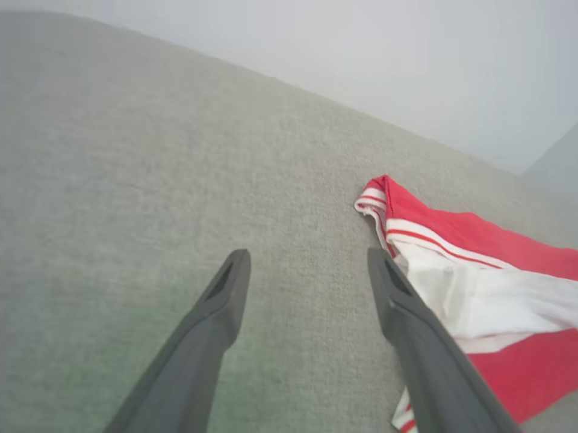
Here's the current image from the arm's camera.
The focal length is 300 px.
Of pixel (444, 300) and pixel (92, 307), the camera is farther from pixel (444, 300).
Of the two, pixel (374, 373) and pixel (232, 269), the farther is pixel (374, 373).
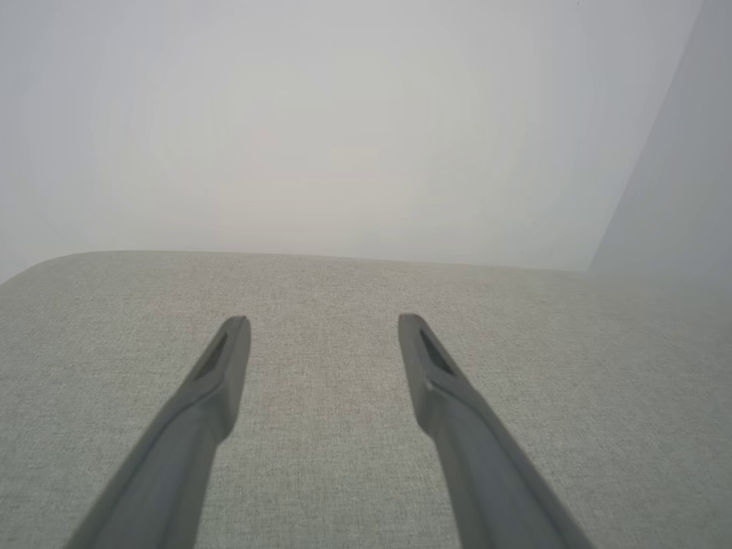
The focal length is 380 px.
Of pixel (242, 208) and pixel (262, 519), the camera is farther from pixel (242, 208).
Of the two, pixel (456, 412) and pixel (89, 274), the farther is pixel (89, 274).
